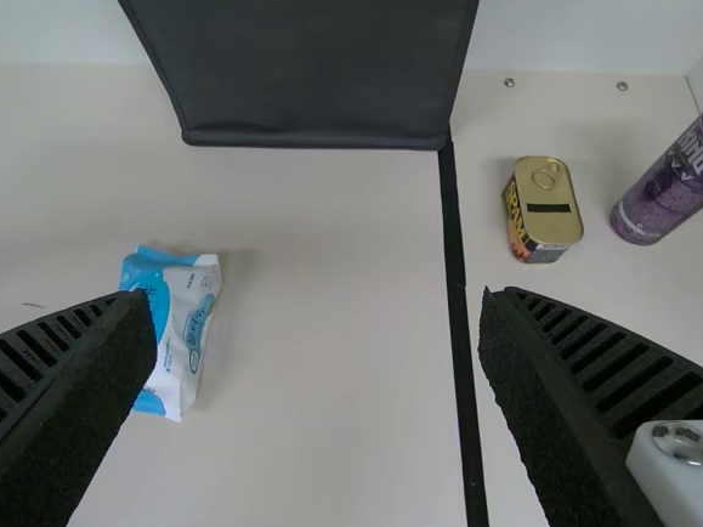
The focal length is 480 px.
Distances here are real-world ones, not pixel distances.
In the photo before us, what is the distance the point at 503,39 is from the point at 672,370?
57.7 cm

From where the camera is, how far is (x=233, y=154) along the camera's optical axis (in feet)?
1.76

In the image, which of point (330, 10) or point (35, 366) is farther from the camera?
point (330, 10)

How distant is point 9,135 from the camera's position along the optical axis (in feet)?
1.78

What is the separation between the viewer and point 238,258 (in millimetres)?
480

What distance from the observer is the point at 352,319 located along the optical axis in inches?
17.82

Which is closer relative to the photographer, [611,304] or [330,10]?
[330,10]

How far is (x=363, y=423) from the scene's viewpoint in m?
0.41

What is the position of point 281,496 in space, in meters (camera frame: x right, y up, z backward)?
(-0.058, -0.190, -0.386)

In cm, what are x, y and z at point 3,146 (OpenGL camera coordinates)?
(-39.6, 13.3, -53.8)

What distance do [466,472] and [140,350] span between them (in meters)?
0.36

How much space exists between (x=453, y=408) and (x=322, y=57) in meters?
0.34

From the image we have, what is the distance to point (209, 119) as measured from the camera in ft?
1.69

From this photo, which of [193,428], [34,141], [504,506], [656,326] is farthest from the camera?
[34,141]

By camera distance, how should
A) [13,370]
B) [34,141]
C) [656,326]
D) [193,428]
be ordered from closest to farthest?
[13,370] < [193,428] < [656,326] < [34,141]

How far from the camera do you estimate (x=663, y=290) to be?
47.1 cm

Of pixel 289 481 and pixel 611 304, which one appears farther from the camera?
pixel 611 304

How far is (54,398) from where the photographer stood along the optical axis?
0.07 meters

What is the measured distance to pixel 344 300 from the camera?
0.46 meters

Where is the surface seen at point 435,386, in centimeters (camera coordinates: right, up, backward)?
(7.5, -11.1, -42.6)

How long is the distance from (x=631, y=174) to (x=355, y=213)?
1.036ft

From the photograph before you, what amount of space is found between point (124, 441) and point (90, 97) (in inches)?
16.01

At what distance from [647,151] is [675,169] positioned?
0.15 meters
